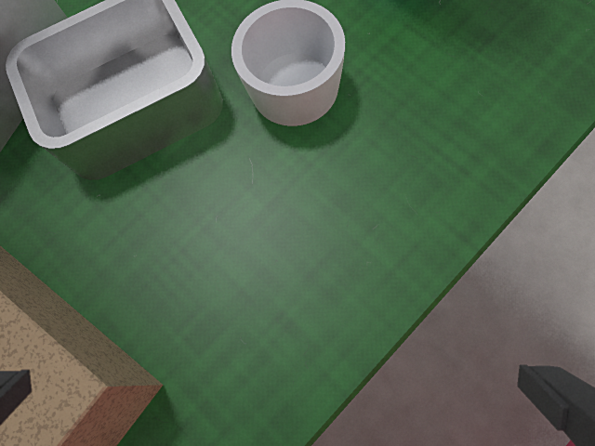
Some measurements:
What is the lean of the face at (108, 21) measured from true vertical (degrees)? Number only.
0
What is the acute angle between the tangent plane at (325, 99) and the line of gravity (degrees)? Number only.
6
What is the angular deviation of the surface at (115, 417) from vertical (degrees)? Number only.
0
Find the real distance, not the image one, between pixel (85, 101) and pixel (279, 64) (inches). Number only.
3.7
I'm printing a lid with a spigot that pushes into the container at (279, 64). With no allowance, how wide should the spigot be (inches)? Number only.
1.5
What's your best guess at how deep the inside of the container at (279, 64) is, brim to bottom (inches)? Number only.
1.1
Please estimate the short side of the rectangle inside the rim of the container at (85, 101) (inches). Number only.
2.0
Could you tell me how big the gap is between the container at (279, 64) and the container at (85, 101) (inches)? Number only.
0.4
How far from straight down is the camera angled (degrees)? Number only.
18
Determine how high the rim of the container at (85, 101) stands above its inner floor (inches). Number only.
1.1
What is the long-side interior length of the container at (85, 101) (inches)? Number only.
2.7
